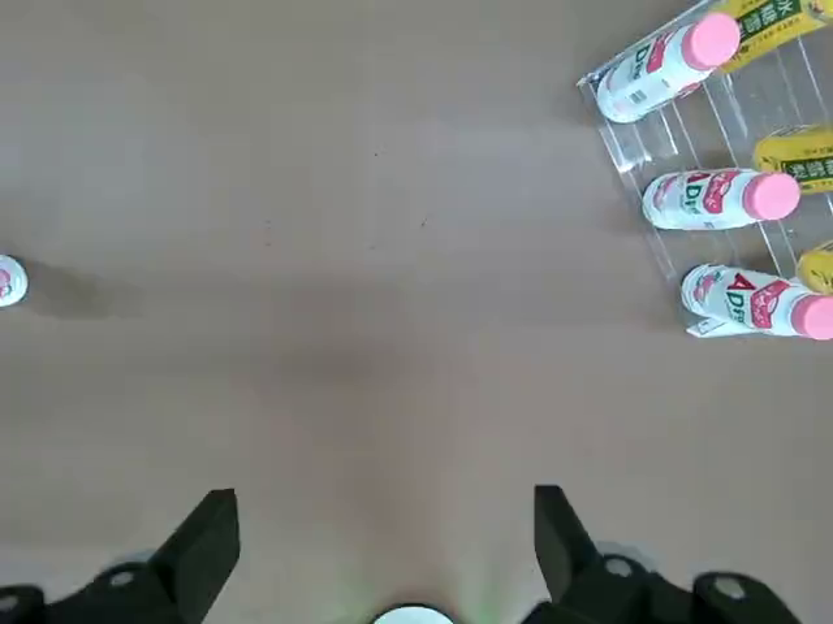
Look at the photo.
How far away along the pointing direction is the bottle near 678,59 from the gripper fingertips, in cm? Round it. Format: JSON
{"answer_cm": 30}
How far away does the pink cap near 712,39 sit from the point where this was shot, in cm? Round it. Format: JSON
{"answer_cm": 40}
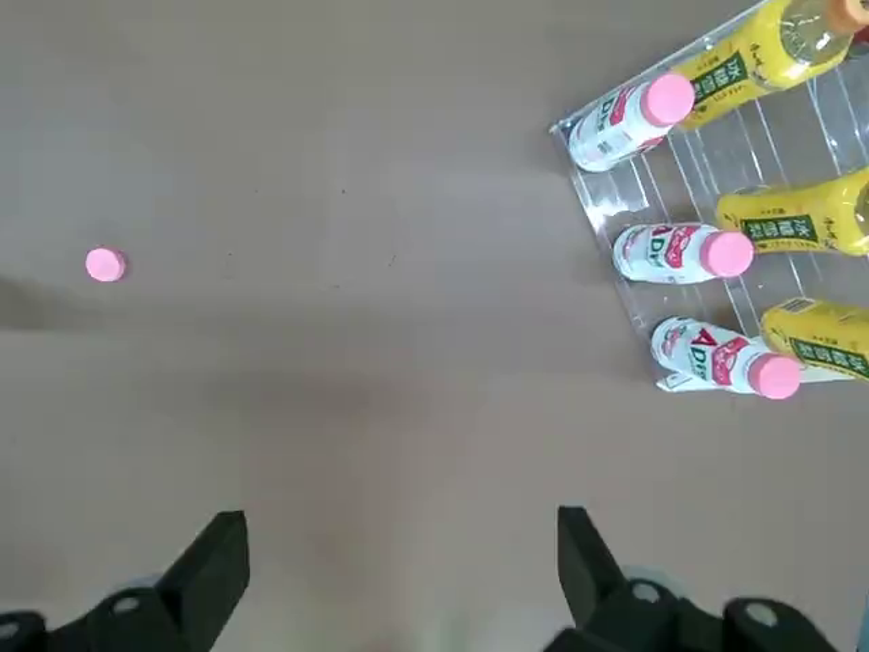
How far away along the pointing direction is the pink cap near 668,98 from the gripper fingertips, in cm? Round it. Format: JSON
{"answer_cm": 30}
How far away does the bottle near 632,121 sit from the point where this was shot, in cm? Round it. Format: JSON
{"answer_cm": 45}
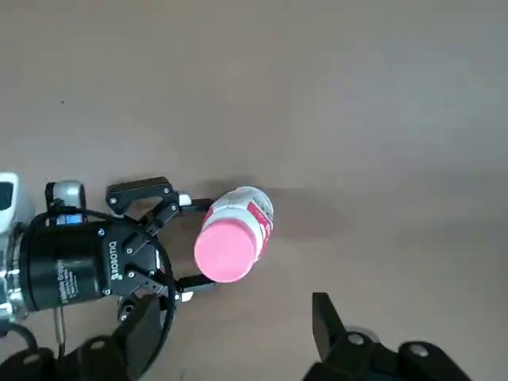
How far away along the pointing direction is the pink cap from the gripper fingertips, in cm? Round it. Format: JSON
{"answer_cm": 4}
